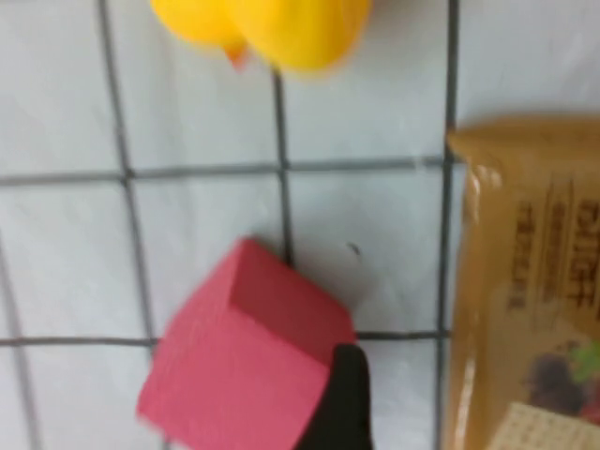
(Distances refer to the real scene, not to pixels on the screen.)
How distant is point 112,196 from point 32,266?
0.033m

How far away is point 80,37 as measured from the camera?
0.138m

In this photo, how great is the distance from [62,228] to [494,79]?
0.117 m

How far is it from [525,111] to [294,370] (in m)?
0.081

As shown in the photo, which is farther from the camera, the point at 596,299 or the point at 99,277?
the point at 99,277

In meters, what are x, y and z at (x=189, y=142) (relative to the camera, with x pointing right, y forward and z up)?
(-0.027, 0.143, 0.024)

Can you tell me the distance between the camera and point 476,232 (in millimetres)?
138

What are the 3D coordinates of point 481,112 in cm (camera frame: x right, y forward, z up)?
(4.3, 13.5, 3.0)

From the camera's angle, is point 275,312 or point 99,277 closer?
point 275,312

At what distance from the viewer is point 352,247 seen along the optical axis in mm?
149

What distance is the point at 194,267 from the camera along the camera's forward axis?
155 mm

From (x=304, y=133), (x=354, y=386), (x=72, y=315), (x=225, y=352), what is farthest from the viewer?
(x=72, y=315)

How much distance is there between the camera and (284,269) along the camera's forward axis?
0.150 meters

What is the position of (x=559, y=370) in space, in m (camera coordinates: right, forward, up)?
(0.066, 0.146, -0.034)

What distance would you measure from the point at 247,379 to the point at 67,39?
0.091m

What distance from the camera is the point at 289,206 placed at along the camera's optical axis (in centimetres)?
14.7

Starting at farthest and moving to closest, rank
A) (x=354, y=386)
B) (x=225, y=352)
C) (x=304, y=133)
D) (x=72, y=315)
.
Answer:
(x=72, y=315) > (x=304, y=133) > (x=225, y=352) > (x=354, y=386)

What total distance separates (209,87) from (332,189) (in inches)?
1.54

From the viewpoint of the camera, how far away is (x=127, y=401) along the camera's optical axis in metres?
0.173

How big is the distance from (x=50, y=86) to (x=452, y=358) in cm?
12.6

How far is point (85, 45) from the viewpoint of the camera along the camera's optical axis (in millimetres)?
138

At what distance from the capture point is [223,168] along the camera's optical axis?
14.4 cm

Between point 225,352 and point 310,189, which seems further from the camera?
point 310,189
